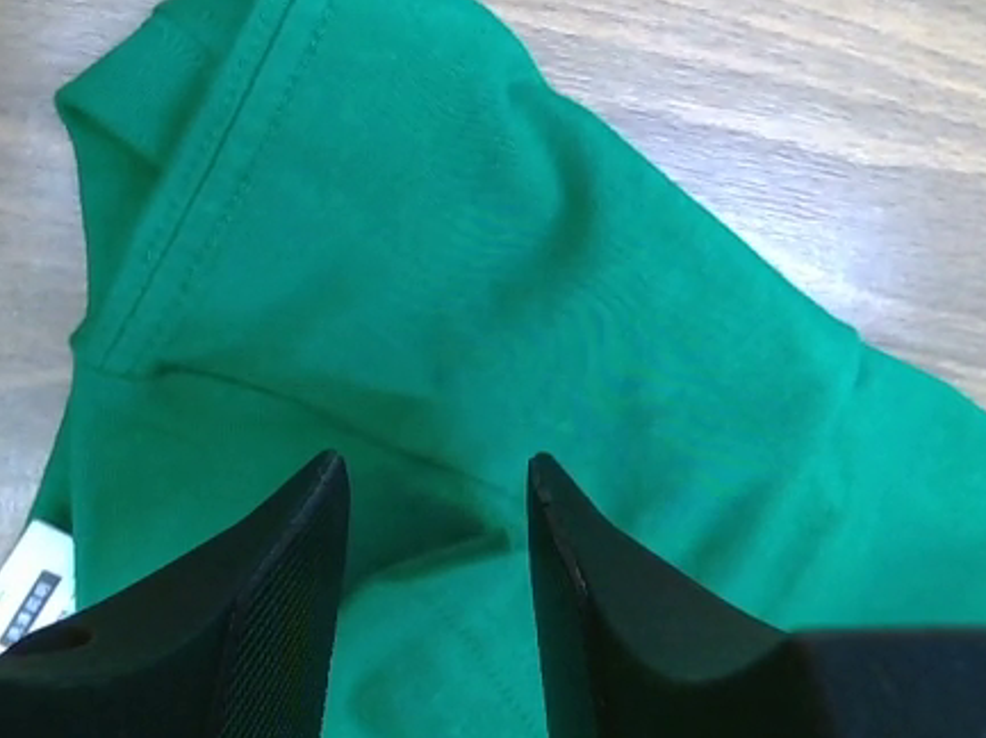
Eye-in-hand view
Prompt: Would turning the camera to the left make the white label near (33, 591) drift toward the edge of the frame?
Response: no

Prompt: After the wrist spins the camera 360 degrees about its viewing axis, where does the white label near (33, 591) appear, right or left?
Response: left

